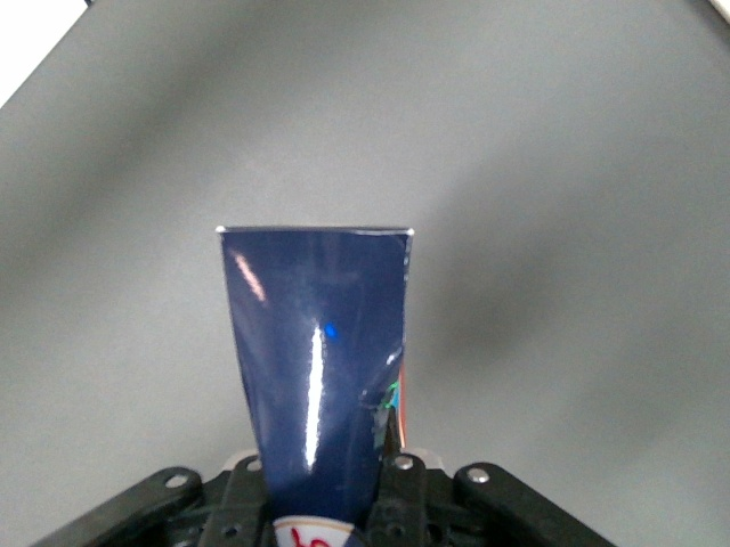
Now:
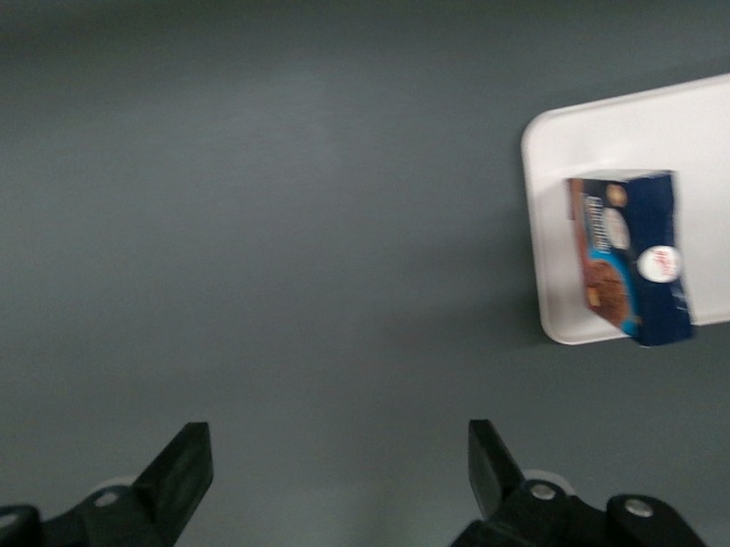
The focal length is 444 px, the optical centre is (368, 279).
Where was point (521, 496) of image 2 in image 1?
on the gripper
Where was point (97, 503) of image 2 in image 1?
on the gripper
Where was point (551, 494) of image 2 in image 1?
on the gripper
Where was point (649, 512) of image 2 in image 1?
on the gripper
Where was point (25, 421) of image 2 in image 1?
out of view
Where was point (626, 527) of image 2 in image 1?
on the gripper
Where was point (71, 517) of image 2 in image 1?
on the gripper
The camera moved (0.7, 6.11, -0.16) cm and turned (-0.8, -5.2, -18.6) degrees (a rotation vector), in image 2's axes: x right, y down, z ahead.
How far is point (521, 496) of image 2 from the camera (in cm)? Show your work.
In image 1: it moves with the camera, so can't triangulate
Depth by eye ~ 10.1 cm
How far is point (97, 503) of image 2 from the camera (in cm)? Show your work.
In image 1: it moves with the camera, so can't triangulate
Depth by eye ~ 10.2 cm
